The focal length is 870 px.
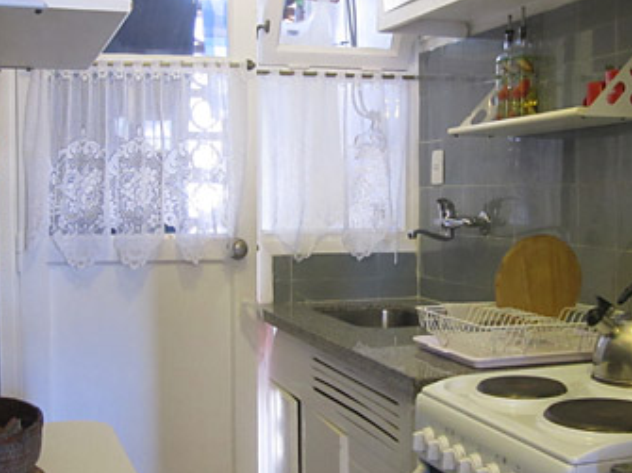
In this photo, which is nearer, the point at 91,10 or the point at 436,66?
the point at 91,10

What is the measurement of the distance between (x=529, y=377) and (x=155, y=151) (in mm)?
1621

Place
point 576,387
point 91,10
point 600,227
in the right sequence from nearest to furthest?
point 91,10
point 576,387
point 600,227

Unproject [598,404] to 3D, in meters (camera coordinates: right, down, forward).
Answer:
(0.52, 0.31, 1.58)

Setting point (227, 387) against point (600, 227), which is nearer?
point (600, 227)

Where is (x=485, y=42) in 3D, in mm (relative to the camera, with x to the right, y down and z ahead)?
(546, -625, 2767)

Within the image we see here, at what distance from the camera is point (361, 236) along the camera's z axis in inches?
124

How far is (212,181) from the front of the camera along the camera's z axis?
9.97ft

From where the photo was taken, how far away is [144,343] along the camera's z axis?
3.11m

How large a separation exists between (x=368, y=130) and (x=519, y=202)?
2.49 ft

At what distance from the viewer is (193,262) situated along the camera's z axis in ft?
10.2

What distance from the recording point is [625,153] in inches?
84.6

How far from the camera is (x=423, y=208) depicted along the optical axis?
320cm

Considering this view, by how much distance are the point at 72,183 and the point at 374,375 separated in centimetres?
136

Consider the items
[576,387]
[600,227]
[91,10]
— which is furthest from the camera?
[600,227]

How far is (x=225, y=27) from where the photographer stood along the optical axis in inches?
123

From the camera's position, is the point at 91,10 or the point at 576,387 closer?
the point at 91,10

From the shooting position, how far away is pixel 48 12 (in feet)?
4.10

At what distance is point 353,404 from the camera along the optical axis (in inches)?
89.7

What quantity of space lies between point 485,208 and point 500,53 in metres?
0.49

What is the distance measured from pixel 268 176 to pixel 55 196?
0.74m

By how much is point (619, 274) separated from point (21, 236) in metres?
1.89

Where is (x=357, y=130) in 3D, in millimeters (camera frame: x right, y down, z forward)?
(152, -386, 3158)
